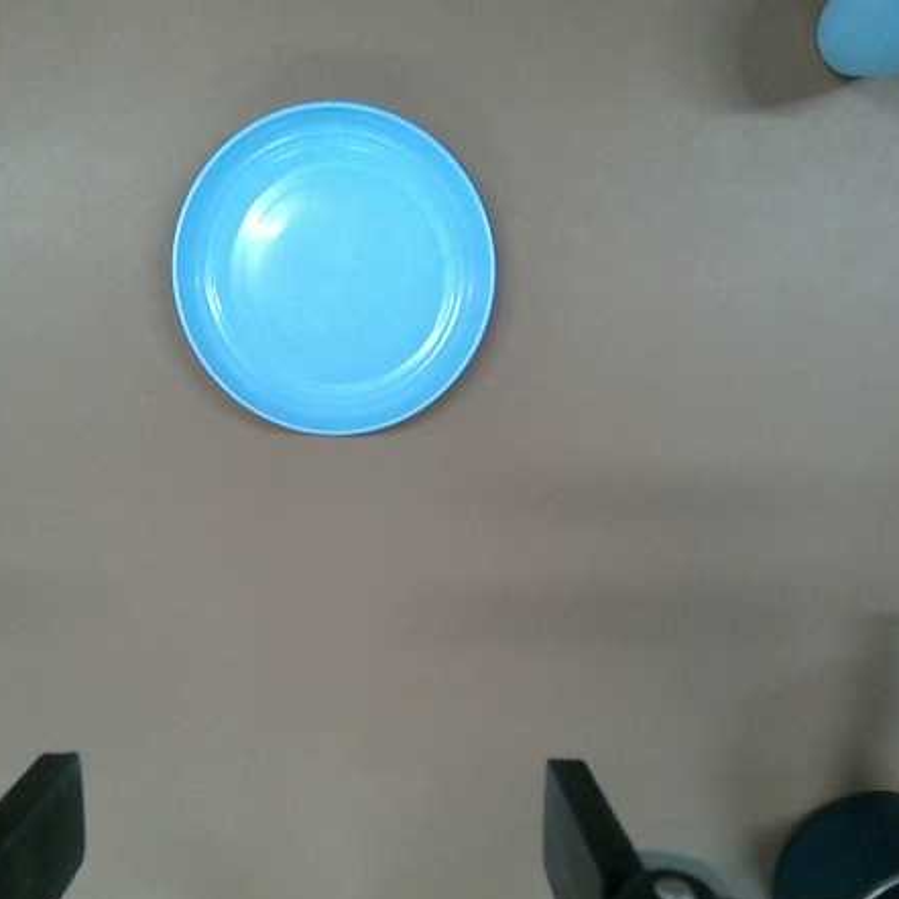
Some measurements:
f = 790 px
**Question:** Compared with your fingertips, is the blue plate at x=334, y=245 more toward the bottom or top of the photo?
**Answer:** Top.

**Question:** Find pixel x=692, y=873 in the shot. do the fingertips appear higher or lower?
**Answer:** Higher.

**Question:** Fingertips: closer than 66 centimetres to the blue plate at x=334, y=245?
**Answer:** Yep.

